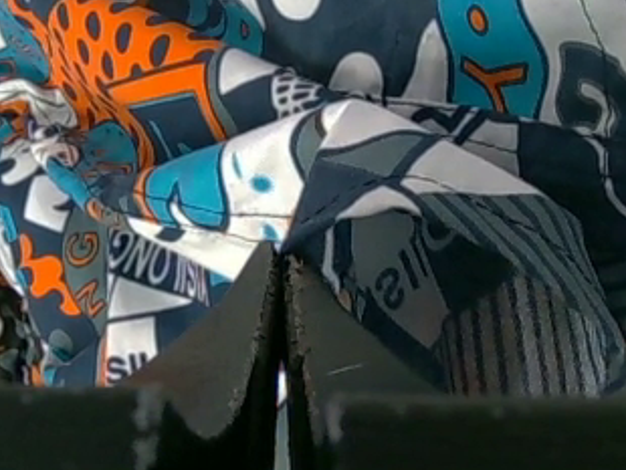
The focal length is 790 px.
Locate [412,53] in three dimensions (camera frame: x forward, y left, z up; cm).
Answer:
(19.4, -2.6, 4.6)

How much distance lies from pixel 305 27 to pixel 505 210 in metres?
0.10

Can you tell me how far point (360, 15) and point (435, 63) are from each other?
0.102 feet

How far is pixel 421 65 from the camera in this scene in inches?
7.62

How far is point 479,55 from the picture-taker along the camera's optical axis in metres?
0.17

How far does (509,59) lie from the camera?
0.17m

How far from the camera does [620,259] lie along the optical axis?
15.8cm

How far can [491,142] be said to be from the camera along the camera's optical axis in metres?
0.18

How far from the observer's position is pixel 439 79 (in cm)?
19.0

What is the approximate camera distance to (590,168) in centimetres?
15.7

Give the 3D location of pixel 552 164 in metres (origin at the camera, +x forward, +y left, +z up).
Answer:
(0.164, -0.051, 0.015)

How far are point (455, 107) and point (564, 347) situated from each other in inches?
2.44

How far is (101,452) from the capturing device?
3.5 cm

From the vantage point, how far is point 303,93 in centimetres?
22.5

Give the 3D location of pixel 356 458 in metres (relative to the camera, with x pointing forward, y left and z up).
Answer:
(0.035, -0.002, -0.010)

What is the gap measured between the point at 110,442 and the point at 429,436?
0.01 m
